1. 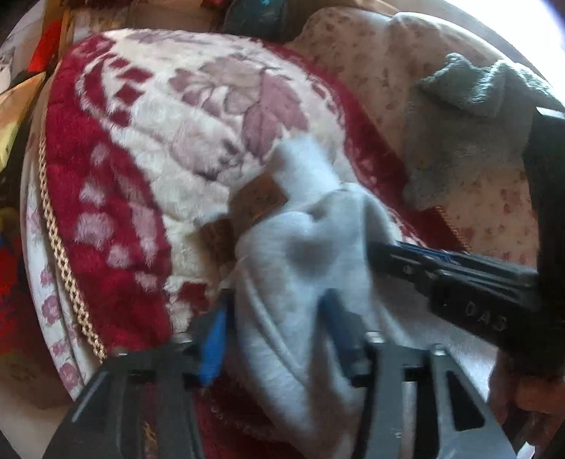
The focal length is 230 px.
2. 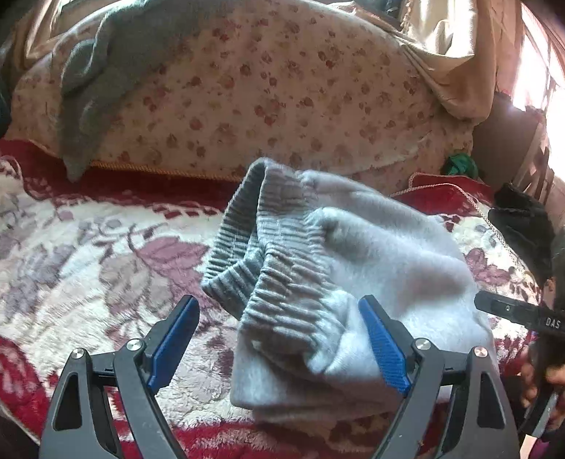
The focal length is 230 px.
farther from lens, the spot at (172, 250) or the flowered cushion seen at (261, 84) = The flowered cushion seen at (261, 84).
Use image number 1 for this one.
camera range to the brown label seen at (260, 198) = 14.2 cm.
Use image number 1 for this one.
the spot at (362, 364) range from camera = 6.5 cm.
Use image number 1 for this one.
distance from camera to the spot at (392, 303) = 11.9 cm.
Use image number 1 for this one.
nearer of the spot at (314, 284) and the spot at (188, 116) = The spot at (314, 284).
